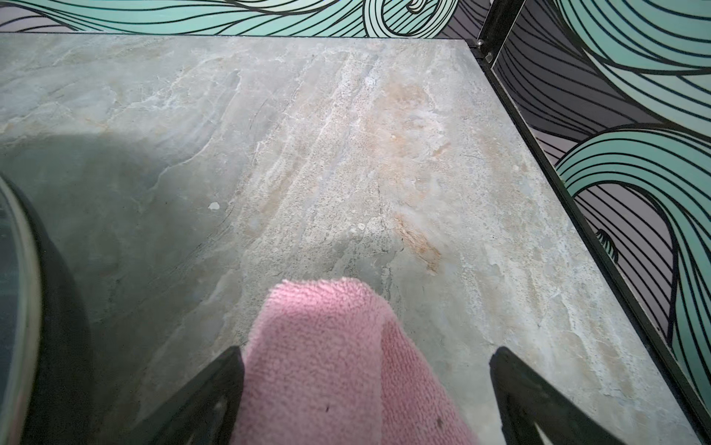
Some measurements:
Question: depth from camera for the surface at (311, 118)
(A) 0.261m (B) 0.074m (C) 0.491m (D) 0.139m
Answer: (A)

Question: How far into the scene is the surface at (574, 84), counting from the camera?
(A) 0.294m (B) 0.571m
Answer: (A)

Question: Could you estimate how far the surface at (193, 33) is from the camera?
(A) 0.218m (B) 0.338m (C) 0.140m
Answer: (B)

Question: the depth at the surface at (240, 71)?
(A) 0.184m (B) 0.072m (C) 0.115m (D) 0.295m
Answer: (D)

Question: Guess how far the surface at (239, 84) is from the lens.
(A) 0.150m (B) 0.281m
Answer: (B)

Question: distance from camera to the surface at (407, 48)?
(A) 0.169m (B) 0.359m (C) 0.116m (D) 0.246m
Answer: (B)

